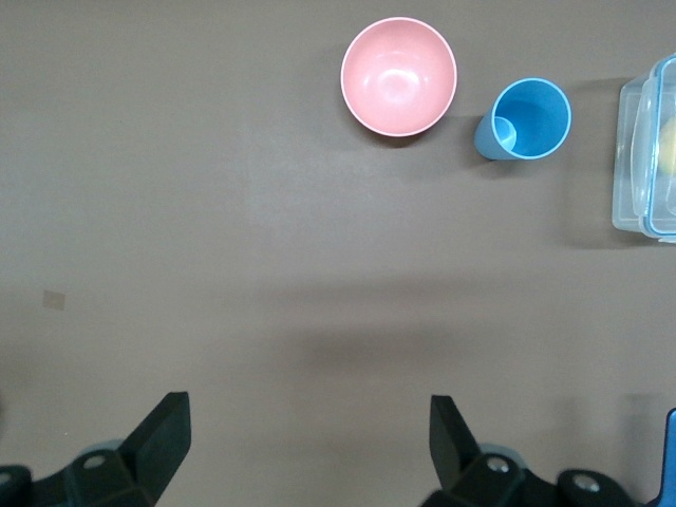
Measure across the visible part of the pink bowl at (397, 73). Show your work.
Actual size ≈ 13.5 cm
Edge pixels: (341, 77), (456, 77)
Size in pixels = 456 - 341 = 115 px
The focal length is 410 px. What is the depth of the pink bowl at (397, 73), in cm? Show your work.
Depth = focal length · actual size / size in pixels = 410 · 13.5 / 115 = 48.1 cm
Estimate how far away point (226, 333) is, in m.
0.561
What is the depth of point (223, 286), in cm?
55.5
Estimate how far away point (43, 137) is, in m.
0.542
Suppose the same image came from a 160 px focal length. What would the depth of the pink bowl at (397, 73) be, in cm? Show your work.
Depth = focal length · actual size / size in pixels = 160 · 13.5 / 115 = 18.8 cm
